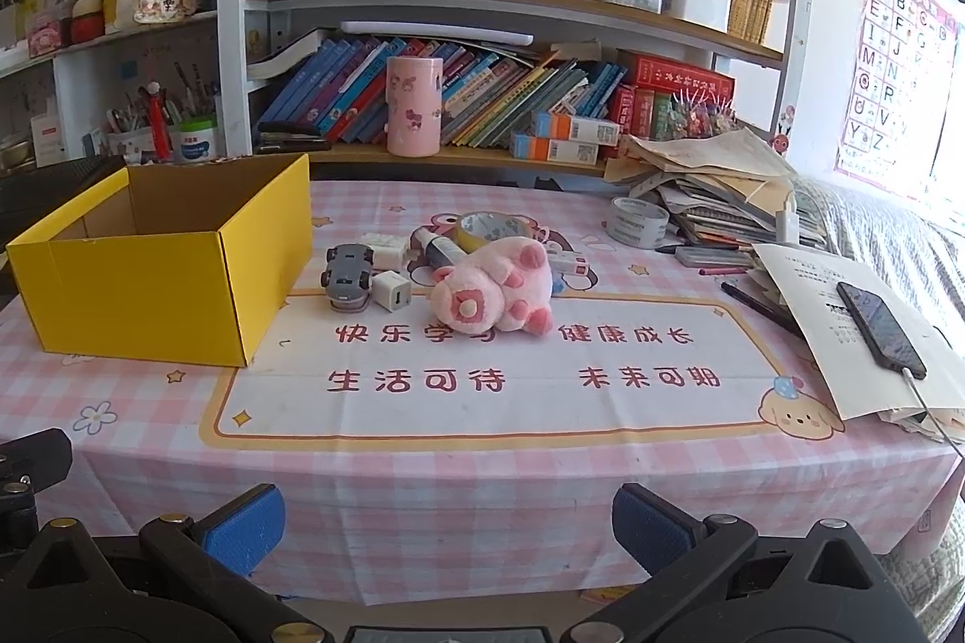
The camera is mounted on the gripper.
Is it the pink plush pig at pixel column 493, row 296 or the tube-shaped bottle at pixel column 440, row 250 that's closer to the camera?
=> the pink plush pig
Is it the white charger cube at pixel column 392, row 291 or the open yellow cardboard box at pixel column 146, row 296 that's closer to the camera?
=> the open yellow cardboard box
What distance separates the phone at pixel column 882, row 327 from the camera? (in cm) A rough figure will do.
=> 40 cm
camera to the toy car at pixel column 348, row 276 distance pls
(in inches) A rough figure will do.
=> 17 in
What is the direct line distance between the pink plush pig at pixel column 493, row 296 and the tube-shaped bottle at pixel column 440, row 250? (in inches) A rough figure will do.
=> 5 in
